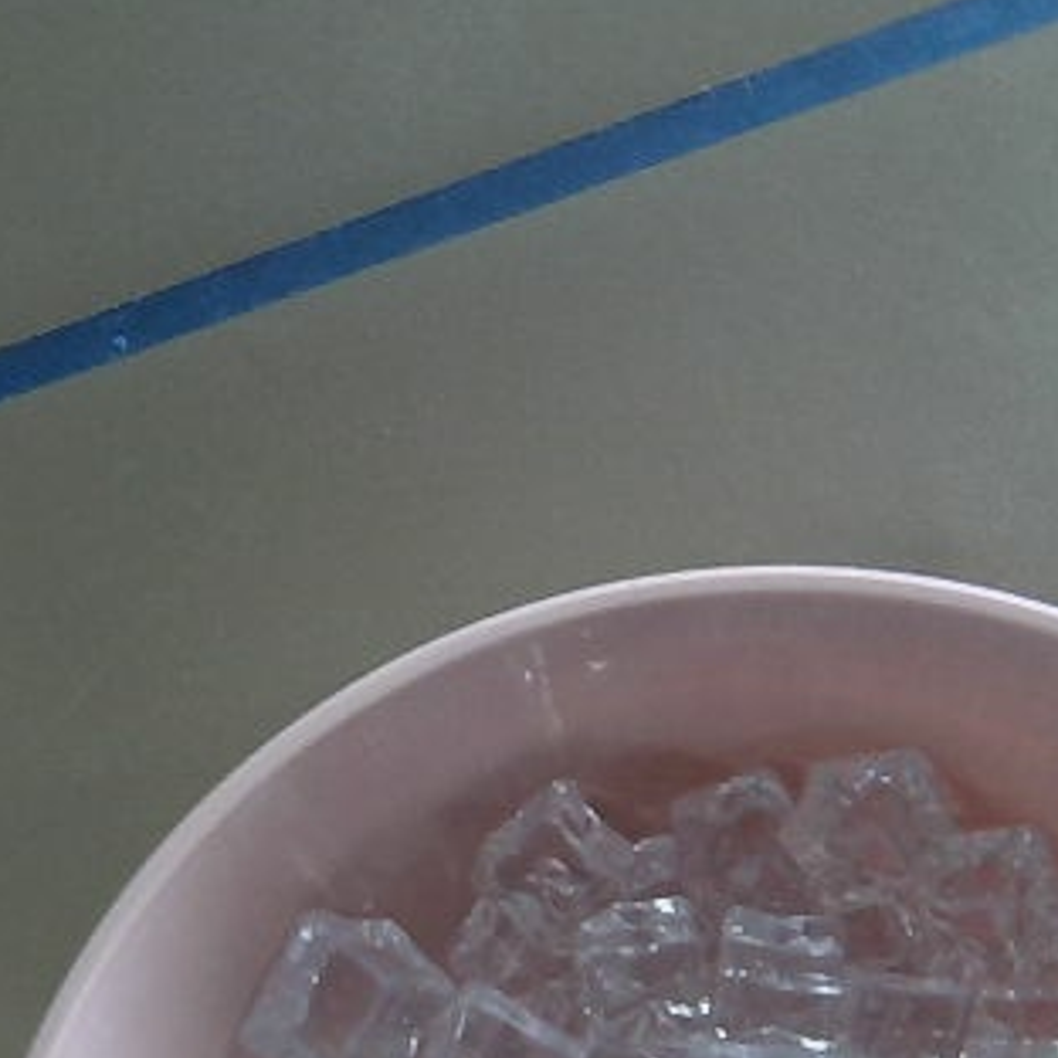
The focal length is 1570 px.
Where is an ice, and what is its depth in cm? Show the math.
Position in the image: (354, 991)
Edges: (279, 959), (416, 1047)
Size in the image = √((416 - 279)² + (1047 - 959)²) = 163 px
Actual size ≈ 2.6 cm
Distance = focal length × actual size / size in the image = 1570 × 2.6 / 163 = 25.0 cm
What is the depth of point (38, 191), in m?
0.313
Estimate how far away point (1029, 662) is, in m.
0.192
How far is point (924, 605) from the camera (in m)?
0.187
